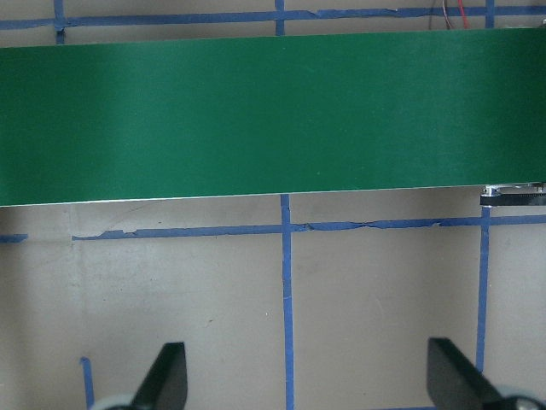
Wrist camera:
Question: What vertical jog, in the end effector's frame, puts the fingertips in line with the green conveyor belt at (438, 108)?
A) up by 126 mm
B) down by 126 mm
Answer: A)

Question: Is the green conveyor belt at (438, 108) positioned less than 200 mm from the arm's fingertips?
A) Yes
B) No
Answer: B)

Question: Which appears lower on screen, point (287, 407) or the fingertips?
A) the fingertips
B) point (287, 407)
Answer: B)

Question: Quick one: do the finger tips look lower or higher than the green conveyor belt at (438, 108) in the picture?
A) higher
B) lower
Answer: B)

